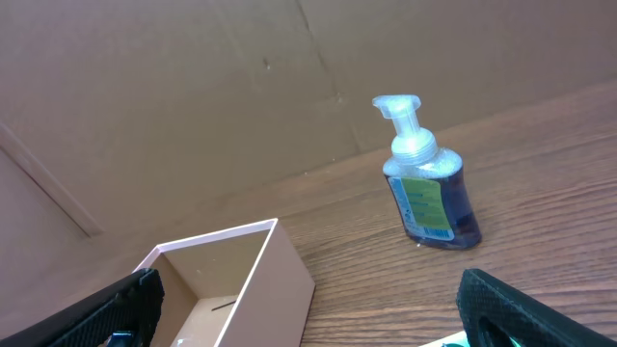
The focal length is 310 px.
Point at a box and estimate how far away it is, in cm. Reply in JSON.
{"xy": [236, 264], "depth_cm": 37.9}
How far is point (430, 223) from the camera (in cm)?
32.6
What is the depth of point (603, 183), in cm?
31.8
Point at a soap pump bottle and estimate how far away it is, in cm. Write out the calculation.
Position in the image: (422, 169)
Opposite edges: (388, 181), (461, 162)
Apparent size = √((461 − 388)² + (181 − 162)²) = 75 px
Real size ≈ 7.3 cm
Depth = focal length × real size / apparent size = 310 × 7.3 / 75 = 30.2 cm
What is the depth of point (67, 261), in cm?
84.5
